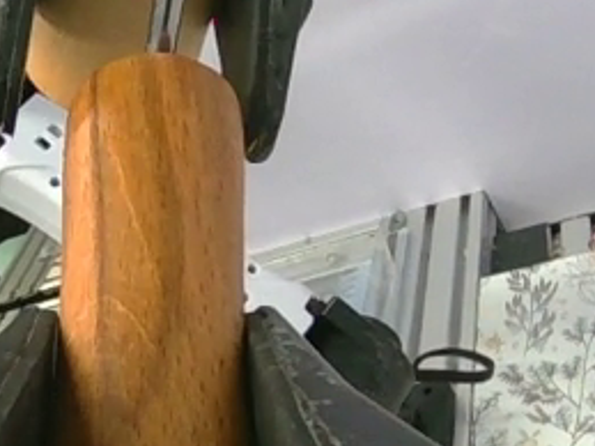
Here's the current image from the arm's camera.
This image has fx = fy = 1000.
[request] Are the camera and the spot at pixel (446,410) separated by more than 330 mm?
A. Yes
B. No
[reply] A. Yes
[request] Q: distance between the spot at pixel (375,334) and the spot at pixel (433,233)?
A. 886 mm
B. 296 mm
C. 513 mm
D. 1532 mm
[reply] B. 296 mm
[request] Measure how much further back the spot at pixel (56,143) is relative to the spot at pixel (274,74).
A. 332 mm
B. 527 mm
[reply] A. 332 mm
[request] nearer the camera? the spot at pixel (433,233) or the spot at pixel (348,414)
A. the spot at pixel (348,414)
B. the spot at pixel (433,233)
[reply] A. the spot at pixel (348,414)
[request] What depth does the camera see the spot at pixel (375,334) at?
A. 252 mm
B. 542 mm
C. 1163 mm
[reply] B. 542 mm
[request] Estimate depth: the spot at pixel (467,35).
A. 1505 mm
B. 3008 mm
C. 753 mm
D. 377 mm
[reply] C. 753 mm
